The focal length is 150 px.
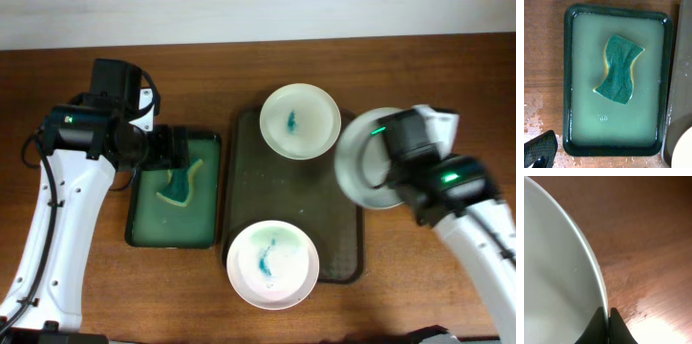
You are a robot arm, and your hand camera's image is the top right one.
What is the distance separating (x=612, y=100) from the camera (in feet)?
1.01

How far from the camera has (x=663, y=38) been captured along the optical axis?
11.65 inches

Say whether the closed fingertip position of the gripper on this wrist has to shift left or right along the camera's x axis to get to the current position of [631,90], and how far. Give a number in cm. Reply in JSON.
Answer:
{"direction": "right", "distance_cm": 3.4}

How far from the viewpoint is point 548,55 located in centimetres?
31.6

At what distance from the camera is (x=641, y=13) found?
27.1cm

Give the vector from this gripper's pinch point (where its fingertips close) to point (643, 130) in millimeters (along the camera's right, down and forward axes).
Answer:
(62, 66, 225)

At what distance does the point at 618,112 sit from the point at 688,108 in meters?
0.15

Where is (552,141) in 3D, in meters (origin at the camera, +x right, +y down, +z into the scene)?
(-0.033, 0.034, 0.097)

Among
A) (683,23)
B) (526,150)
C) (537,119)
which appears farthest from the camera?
(537,119)

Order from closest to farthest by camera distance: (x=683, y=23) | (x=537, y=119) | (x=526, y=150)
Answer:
(x=526, y=150)
(x=683, y=23)
(x=537, y=119)

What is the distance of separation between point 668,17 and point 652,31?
4.0 centimetres

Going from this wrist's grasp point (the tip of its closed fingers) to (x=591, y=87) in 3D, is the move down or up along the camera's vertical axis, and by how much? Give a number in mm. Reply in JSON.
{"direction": "up", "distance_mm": 27}

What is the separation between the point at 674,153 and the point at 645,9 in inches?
12.23

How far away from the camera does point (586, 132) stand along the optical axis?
32.4 cm

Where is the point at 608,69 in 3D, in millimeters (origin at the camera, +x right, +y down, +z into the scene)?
(3, -28, 307)

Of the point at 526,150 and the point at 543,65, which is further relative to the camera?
the point at 543,65

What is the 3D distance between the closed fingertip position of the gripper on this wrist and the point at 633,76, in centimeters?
22.3

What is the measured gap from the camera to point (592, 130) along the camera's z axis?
32.3 cm

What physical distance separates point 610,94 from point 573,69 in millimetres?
87

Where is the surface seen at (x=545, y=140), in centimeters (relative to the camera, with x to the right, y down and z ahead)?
(-3.4, 3.1, 8.9)

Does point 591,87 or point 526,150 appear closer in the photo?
point 526,150

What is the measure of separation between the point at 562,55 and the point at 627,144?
227 mm

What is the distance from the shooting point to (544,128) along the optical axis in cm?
33.2

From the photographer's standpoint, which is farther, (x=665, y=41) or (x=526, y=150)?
(x=665, y=41)

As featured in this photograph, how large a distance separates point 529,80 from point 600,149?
0.650 ft

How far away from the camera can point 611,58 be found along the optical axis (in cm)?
30.4

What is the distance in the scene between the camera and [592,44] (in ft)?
1.00
